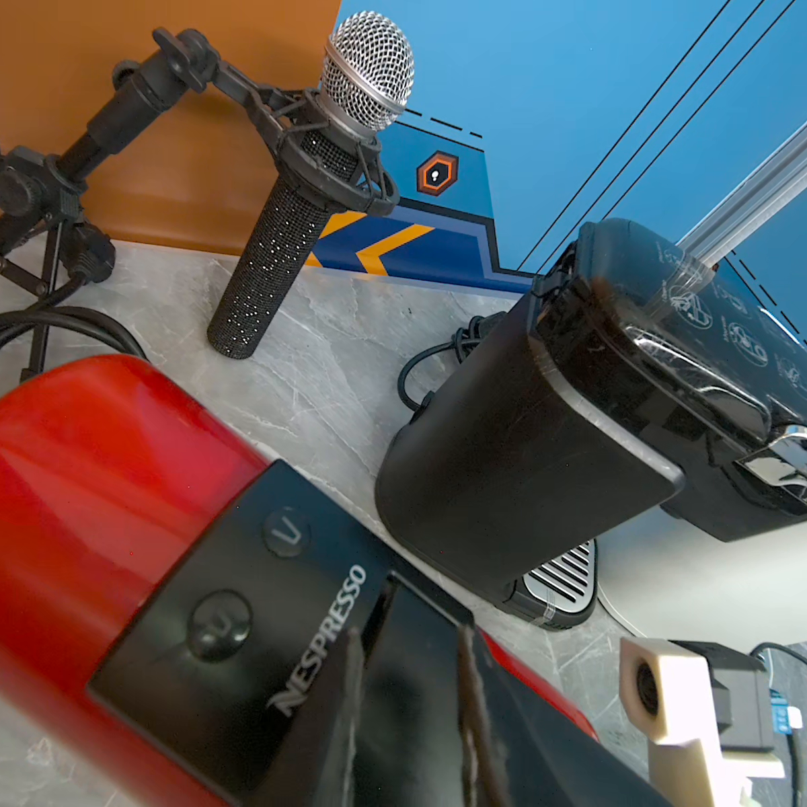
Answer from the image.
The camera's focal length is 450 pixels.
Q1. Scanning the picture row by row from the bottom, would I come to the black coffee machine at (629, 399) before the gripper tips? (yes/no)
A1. No

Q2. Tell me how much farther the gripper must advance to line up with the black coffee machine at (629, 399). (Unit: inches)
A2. ~4.8 in

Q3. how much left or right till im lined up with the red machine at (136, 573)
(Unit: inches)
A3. Left: 2.0 in

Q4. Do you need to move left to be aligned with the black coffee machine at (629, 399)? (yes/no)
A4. No

